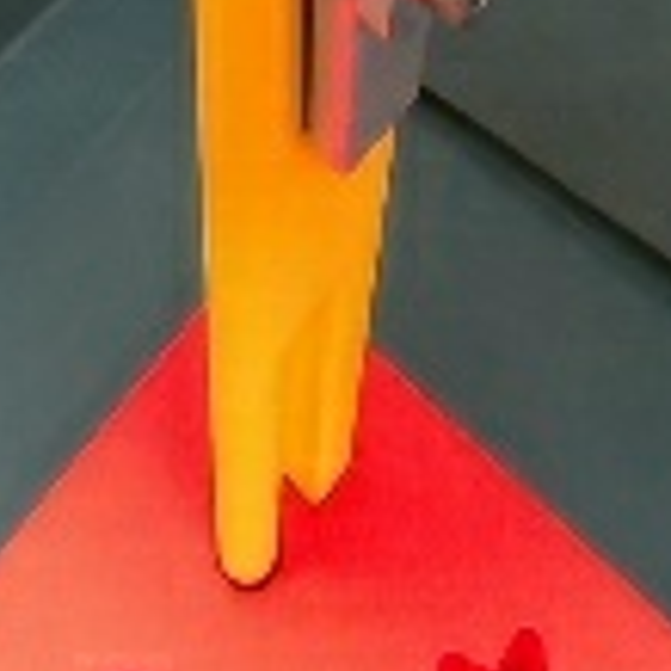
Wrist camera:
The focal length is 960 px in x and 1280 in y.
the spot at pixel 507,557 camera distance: 249 mm.
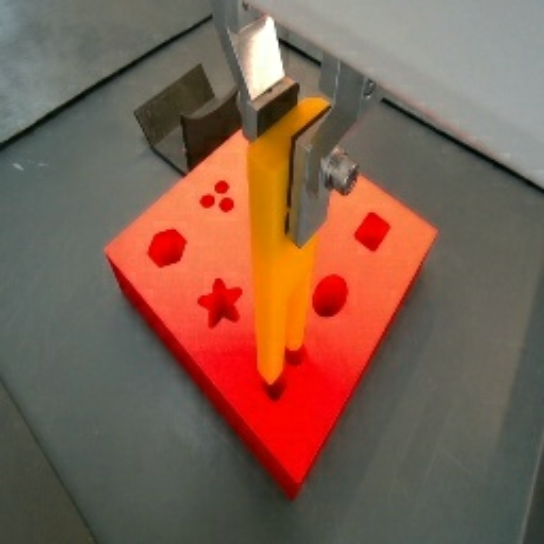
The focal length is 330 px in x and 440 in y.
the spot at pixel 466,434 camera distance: 287 mm.
